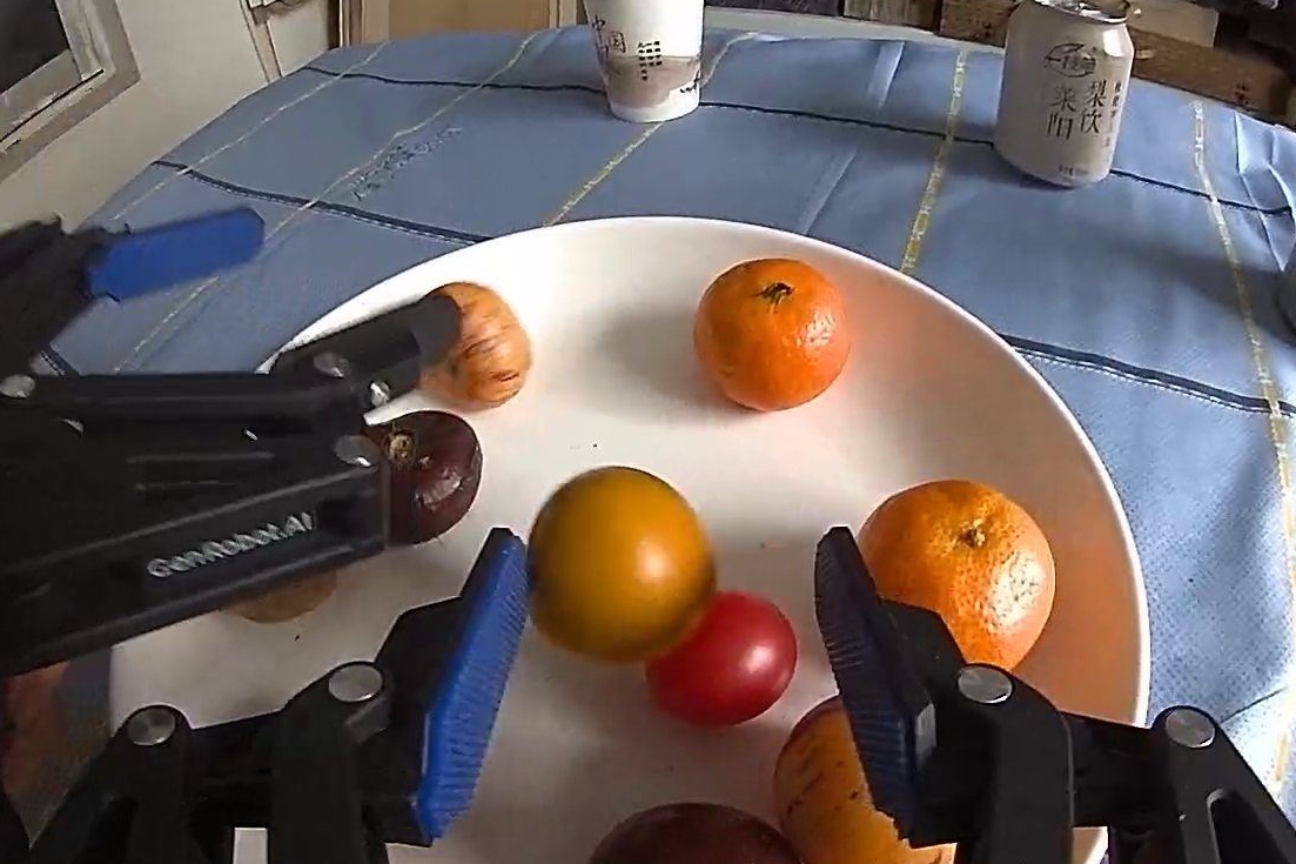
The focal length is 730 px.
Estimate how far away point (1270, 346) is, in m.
0.225
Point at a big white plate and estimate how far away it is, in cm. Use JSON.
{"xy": [948, 395], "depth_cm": 19.5}
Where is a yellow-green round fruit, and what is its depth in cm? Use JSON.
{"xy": [620, 564], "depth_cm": 11.9}
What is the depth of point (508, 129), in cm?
40.4
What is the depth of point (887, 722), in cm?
7.6
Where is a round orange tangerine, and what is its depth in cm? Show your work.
Position in the image: (771, 332)
Edges: (694, 348), (847, 321)
Apparent span = sqrt((847 - 694)^2 + (348 - 321)^2) = 155 px
Physical span: about 4.4 cm
Depth = focal length * physical span / apparent span = 730 * 4.4 / 155 = 20.7 cm
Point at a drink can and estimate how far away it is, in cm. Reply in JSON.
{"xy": [1067, 85], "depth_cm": 28.0}
